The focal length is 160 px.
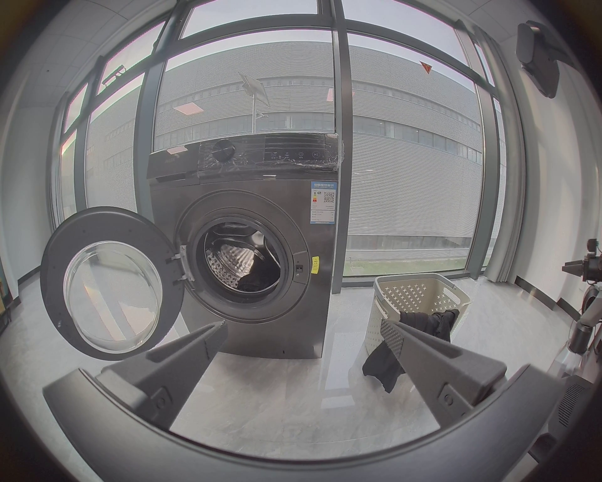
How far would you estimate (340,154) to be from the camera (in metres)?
0.387

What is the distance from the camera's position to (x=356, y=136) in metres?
0.891

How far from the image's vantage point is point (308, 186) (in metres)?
0.402

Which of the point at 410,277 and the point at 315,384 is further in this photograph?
the point at 410,277

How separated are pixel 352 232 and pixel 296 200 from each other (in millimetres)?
771

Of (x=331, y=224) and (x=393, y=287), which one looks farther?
(x=393, y=287)

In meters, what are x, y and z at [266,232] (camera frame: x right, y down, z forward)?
(-0.094, -0.022, 0.443)

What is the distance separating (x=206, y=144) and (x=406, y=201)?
1.201 meters

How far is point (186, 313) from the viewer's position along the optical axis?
54.3 cm

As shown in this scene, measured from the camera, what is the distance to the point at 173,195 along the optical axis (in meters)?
0.407

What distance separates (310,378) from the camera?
53.9cm

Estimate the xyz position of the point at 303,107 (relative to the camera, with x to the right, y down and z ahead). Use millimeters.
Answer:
(20, -854, 871)

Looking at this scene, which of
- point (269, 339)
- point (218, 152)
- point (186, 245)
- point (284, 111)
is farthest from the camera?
point (284, 111)

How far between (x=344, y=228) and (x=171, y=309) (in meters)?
0.934

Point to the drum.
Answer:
(260, 275)

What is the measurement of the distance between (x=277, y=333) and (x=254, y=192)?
19.50 inches

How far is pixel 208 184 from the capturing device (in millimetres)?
399

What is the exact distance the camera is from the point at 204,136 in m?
0.921
